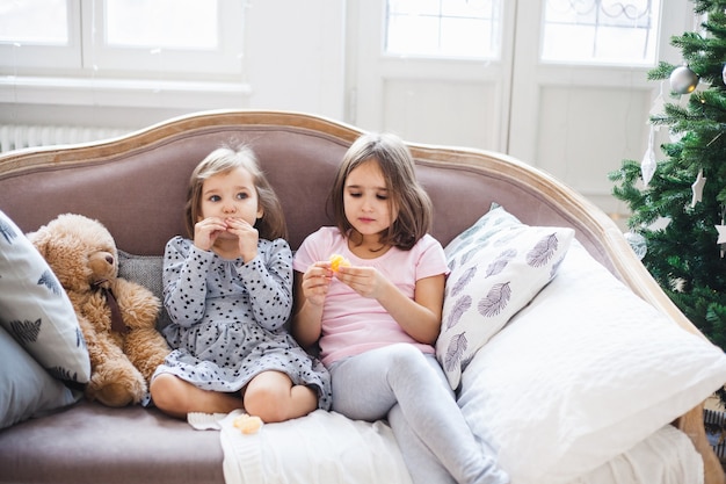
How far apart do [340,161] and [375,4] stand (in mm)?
984

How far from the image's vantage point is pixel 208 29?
9.00ft

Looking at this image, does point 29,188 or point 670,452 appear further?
point 29,188

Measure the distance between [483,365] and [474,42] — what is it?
5.27 ft

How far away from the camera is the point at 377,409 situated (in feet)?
5.21

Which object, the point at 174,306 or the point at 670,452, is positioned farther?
the point at 174,306

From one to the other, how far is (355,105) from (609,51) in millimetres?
983

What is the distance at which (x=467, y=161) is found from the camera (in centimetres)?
210

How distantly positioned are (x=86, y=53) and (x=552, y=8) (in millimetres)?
1695

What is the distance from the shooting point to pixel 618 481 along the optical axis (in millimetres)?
1350

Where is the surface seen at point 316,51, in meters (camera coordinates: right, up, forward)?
(-0.16, 0.66, 2.66)

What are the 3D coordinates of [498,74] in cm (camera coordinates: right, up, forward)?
(50, 62, 286)

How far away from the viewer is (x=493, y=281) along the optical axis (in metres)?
1.70

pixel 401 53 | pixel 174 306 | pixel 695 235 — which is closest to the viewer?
pixel 174 306

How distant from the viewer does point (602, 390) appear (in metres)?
1.35

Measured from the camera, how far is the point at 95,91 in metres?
2.65

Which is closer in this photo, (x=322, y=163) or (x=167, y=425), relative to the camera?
(x=167, y=425)

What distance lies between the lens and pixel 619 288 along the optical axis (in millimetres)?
1602

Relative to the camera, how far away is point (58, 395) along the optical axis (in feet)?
5.10

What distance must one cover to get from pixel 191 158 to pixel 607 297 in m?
1.08

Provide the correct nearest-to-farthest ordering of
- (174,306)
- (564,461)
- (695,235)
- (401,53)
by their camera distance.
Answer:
(564,461) < (174,306) < (695,235) < (401,53)

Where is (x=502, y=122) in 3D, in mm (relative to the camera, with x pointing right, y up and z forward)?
(523, 447, 2895)

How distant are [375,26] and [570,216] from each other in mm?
1190
